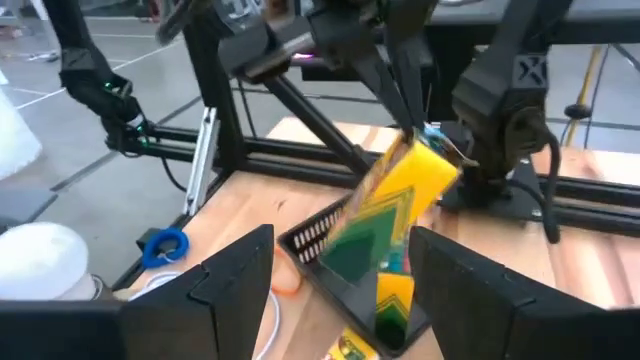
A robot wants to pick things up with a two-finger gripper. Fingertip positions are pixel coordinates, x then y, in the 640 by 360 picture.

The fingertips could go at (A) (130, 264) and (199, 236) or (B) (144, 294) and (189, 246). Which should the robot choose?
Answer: A

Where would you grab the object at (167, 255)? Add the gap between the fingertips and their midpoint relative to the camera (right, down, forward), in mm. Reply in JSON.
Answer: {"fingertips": [[129, 268], [198, 232]], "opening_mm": 84, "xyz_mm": [-185, 82, 392]}

